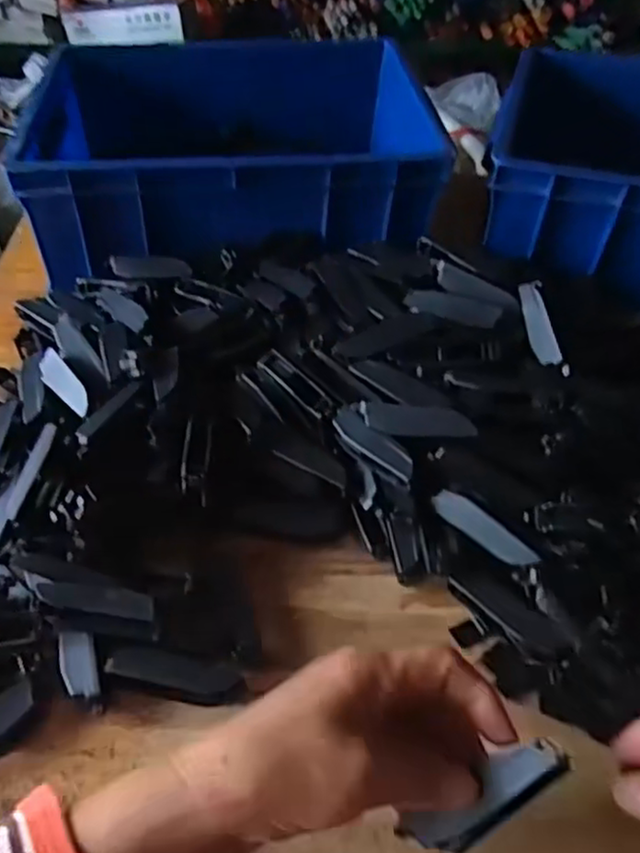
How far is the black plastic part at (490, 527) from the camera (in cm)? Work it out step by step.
Endpoints: (435, 494), (534, 565)
Actual size ≈ 7.0 cm
Size in pixels = sqrt((534 - 435)^2 + (565 - 494)^2) = 122 px
Focal length ≈ 680 px
Depth = focal length * actual size / size in pixels = 680 * 7.0 / 122 = 39.0 cm
